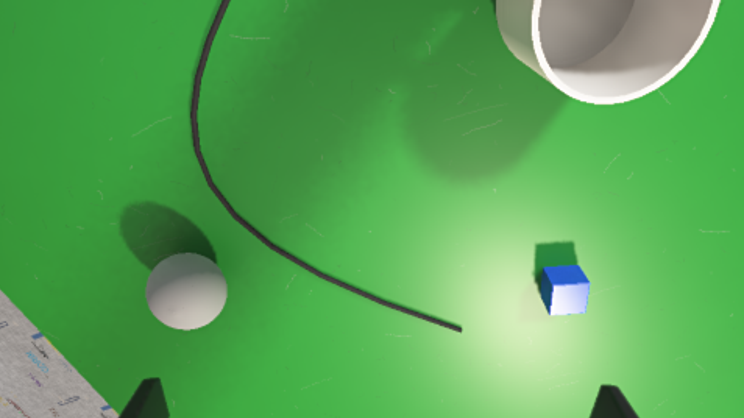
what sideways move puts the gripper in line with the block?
right: 14 centimetres
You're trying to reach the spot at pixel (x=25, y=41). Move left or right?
left
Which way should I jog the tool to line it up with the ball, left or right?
left
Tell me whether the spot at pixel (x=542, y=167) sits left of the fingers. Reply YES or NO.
NO
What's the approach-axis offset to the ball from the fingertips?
22 centimetres
